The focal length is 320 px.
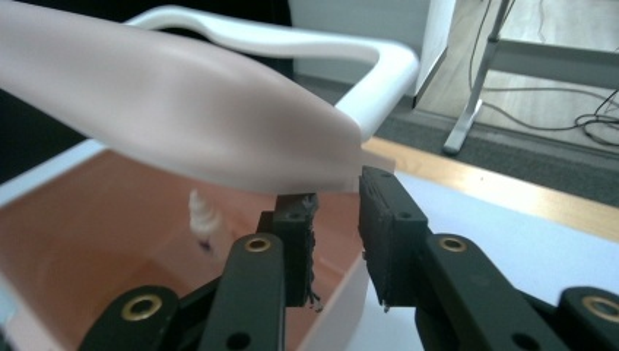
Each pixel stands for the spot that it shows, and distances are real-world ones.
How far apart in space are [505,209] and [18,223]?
43.1 cm

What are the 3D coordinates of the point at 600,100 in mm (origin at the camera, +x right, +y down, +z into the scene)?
(1519, -389, 1641)

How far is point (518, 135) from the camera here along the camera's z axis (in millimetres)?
1475

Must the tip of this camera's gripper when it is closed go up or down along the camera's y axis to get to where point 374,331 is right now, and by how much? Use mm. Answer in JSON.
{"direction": "down", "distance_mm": 120}

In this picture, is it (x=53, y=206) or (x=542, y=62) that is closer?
(x=53, y=206)

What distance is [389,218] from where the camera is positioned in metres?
0.075

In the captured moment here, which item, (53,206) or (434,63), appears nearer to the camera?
(53,206)

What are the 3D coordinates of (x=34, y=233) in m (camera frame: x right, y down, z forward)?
(-0.194, 0.041, 0.223)

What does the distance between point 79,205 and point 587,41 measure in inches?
113.25

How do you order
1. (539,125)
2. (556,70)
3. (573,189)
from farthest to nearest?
(539,125) > (556,70) > (573,189)

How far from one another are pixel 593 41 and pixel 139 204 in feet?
9.354

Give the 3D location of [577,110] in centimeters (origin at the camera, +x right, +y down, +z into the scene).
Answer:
(135.8, -32.7, 159.2)

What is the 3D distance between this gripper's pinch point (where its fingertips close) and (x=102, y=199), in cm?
23.4

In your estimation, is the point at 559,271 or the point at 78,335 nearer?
the point at 78,335

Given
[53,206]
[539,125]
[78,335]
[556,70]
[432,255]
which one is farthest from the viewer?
[539,125]

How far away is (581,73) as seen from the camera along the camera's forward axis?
1.299 m

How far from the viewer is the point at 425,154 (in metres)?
0.452

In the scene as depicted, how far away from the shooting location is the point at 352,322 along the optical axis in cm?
23.2

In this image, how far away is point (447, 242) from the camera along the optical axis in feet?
0.232

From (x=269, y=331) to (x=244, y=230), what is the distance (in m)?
0.293

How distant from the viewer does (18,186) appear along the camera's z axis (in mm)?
415

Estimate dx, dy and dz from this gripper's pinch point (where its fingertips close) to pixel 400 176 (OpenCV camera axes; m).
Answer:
(0.104, -0.005, 0.279)

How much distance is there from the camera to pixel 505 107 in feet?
5.427

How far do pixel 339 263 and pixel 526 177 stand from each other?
1300 millimetres

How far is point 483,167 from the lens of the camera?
132.0 cm

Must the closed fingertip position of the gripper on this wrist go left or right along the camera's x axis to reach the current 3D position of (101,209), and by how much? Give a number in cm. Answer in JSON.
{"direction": "left", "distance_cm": 18.1}

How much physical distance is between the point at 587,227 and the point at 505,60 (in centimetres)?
131.1
